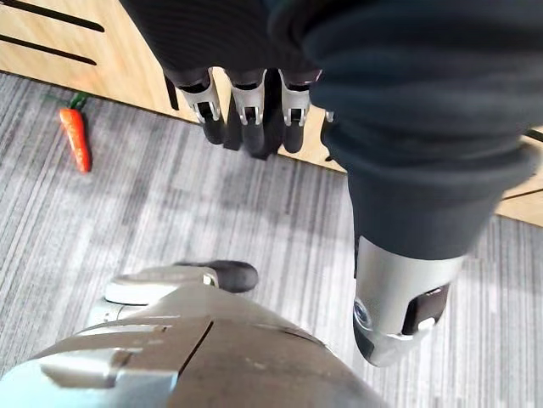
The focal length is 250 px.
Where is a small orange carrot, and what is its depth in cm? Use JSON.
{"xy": [76, 140], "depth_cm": 59.3}
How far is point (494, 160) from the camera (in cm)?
5.4
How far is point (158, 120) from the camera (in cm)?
64.3
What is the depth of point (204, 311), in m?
0.188
